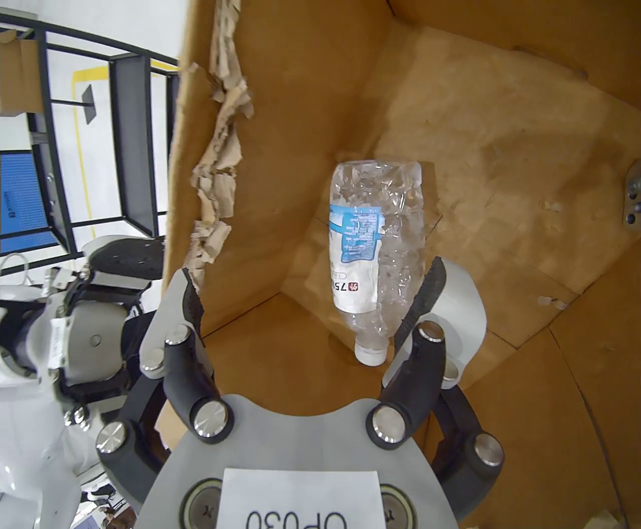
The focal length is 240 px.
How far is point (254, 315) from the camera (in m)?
0.26
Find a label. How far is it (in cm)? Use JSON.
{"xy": [257, 498], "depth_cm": 4.4}
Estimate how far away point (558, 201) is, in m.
0.15
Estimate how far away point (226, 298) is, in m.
0.21
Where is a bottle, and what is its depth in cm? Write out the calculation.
Location: (377, 230)
Opposite edges: (330, 263), (423, 262)
Size in the image = √((423 - 330)² + (263 - 262)²) = 93 px
Real size ≈ 7.7 cm
Depth = focal length · real size / size in the image = 240 · 7.7 / 93 = 19.9 cm
